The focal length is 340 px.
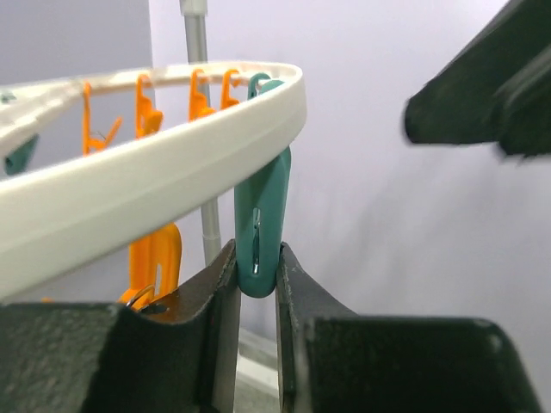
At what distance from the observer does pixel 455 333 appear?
1.28 inches

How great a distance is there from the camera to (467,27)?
362mm

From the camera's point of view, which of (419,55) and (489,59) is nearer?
(489,59)

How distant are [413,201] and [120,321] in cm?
46.1

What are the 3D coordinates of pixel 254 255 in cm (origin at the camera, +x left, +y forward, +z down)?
(0.7, 11.4, 1.6)

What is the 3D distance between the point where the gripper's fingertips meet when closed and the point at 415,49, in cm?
36.0

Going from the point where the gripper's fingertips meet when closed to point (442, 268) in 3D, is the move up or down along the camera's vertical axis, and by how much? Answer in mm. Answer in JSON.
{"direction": "down", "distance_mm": 64}

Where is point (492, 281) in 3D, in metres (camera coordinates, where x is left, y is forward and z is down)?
(-0.287, 0.438, 0.096)

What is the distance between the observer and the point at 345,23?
41.8 centimetres

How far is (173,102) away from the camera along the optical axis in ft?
1.897

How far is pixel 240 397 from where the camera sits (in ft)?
1.658

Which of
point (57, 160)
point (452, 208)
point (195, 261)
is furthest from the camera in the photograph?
point (195, 261)

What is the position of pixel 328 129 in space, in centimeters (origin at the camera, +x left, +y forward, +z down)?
(-7.5, 47.0, -11.0)

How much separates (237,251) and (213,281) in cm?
2.1

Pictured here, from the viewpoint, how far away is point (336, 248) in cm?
52.8

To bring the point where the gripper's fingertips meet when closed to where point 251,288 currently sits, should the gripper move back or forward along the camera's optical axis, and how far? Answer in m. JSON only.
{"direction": "back", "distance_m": 0.032}

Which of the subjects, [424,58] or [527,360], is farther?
[527,360]

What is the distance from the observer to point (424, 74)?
0.394 m

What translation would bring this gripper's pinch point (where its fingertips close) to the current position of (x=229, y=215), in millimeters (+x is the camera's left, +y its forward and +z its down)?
(75, 459, -5)

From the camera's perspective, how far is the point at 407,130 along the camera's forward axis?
11.3 centimetres

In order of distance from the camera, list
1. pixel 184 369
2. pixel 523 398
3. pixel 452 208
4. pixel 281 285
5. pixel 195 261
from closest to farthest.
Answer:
pixel 523 398 < pixel 184 369 < pixel 281 285 < pixel 452 208 < pixel 195 261

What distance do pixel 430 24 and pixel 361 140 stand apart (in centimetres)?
15.2

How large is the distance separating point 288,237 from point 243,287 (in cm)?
44.6

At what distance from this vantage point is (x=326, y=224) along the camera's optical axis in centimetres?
52.1

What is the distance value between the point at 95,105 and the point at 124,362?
56.4 centimetres

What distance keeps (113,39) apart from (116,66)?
3.9cm
